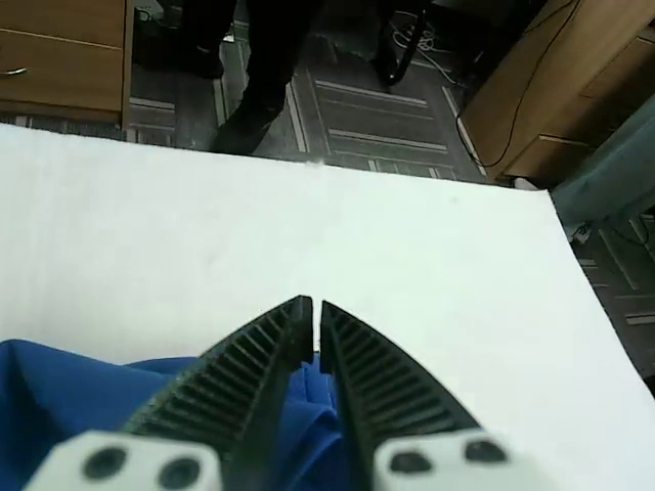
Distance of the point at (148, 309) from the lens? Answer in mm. 234mm
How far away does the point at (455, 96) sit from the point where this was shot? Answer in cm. 191.1cm
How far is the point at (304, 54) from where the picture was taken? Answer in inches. 65.5in
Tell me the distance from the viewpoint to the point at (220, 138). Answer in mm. 1291mm
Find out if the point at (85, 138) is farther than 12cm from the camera yep
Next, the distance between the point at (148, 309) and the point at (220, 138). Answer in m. 1.133m
